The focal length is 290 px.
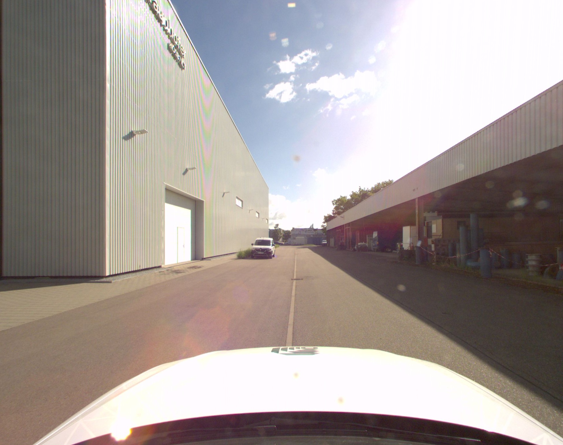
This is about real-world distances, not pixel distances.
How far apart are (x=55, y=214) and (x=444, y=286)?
1356cm

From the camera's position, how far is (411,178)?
18.1 meters

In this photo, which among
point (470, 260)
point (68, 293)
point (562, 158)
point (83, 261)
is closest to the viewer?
point (68, 293)

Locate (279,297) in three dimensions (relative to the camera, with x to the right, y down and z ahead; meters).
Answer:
(-0.05, 2.09, 7.90)

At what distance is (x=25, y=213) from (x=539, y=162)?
905 inches

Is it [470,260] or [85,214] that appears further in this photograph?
[470,260]

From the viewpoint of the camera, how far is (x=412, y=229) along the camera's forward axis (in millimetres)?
20983

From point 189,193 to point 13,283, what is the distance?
10174 millimetres

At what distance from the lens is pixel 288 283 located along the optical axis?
10.4 metres

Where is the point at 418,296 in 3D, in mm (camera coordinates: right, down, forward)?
(3491, 1869, 7038)

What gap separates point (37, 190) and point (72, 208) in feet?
4.64

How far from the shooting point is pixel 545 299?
6.21m

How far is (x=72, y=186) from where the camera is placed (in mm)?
10765

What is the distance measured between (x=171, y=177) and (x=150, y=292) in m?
9.29

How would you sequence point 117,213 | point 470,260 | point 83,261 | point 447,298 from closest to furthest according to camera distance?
point 447,298 < point 83,261 < point 117,213 < point 470,260

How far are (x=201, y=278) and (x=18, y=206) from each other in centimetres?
702

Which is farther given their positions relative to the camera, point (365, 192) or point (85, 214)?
point (365, 192)

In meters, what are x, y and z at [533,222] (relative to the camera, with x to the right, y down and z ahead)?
(16.02, 0.02, 17.58)

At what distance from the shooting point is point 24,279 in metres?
10.8

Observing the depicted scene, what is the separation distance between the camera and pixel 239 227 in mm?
34325

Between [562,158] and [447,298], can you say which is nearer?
[447,298]

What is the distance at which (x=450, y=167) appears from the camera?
44.2ft

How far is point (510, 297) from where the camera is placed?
6609 millimetres
